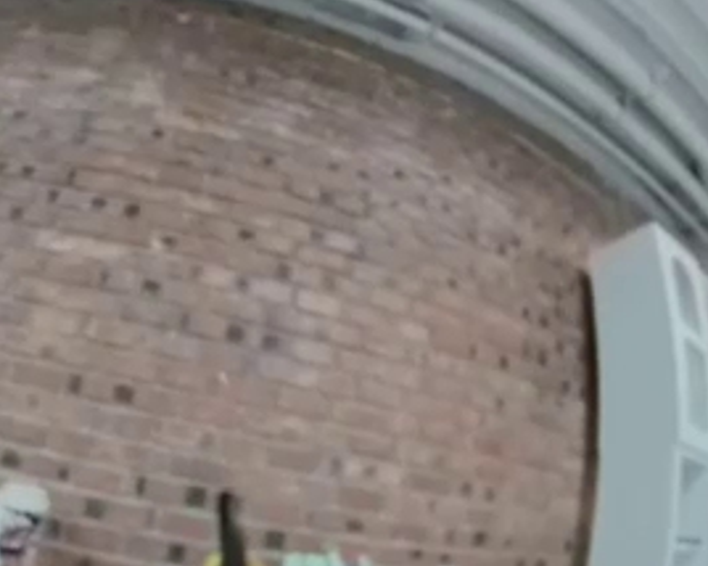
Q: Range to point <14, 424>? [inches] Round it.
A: Looks like 20in.
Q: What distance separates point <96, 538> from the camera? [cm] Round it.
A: Close to 50cm.
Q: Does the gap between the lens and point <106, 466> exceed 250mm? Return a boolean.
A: true
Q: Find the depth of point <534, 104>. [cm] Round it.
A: 170cm or so.
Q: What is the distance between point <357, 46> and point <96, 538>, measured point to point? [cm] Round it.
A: 163cm or so.
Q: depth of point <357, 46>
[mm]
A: Roughly 1407mm.
